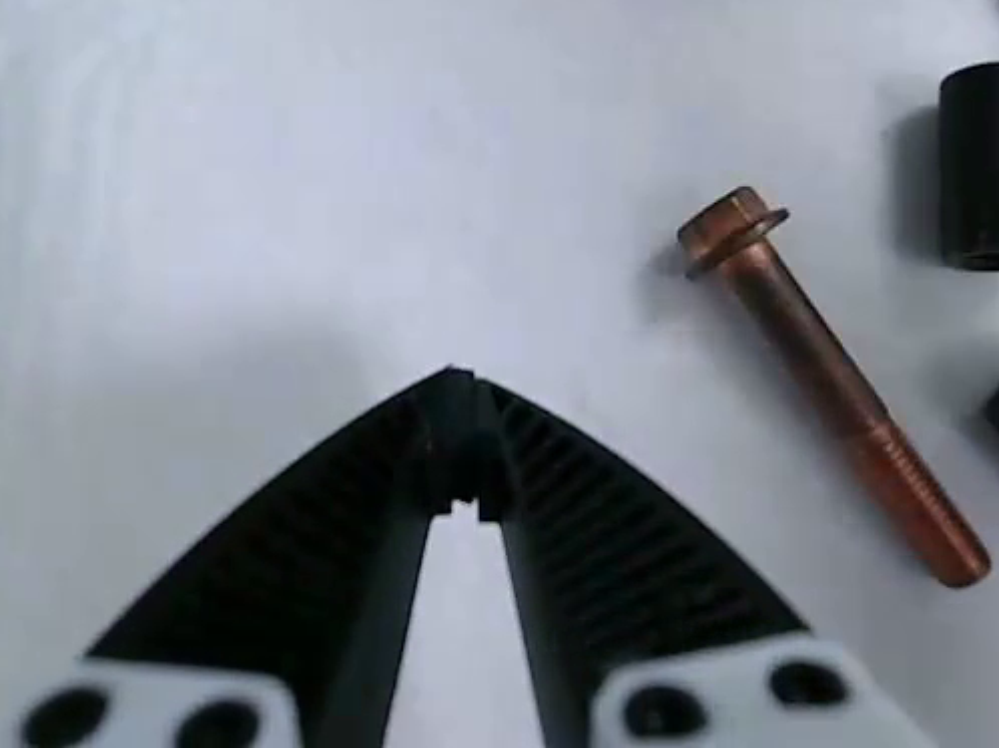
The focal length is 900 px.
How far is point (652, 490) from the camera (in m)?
0.10
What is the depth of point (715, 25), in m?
0.18
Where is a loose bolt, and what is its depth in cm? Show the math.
Pixel: (827, 390)
Edge pixels: (707, 207), (988, 555)
Span in pixels = √((988 − 707)² + (555 − 207)²) = 447 px
Real span ≈ 7.2 cm
Distance = focal length × real span / span in pixels = 900 × 7.2 / 447 = 14.5 cm
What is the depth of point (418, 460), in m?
0.11
